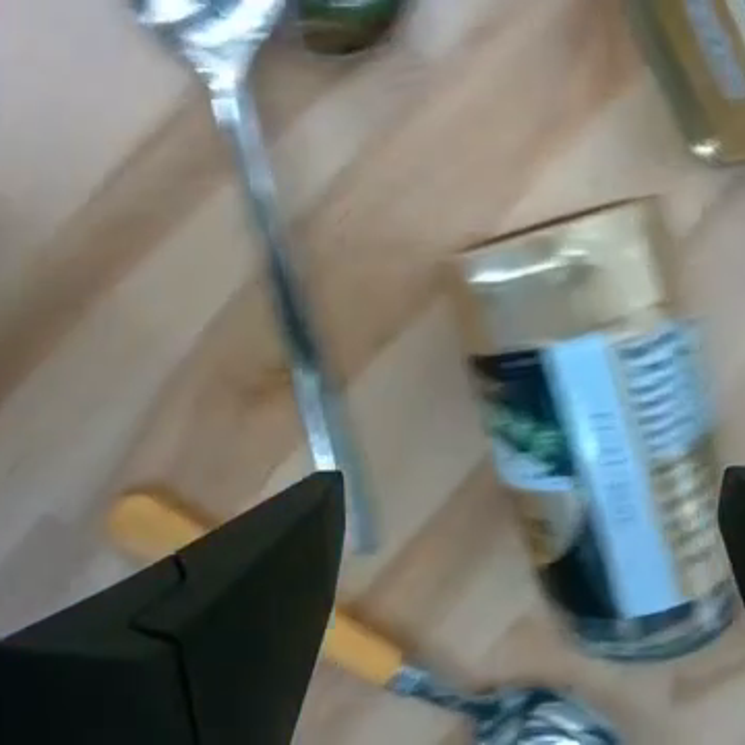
**Question:** Suppose the gold-labelled seasoning jar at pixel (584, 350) gets nudged to the right in the picture; would it end up more centred?
[A] yes
[B] no
**Answer:** B

**Question:** If this photo were flipped horizontally, which side would the gold-labelled seasoning jar be on, left or right?
[A] right
[B] left
**Answer:** B

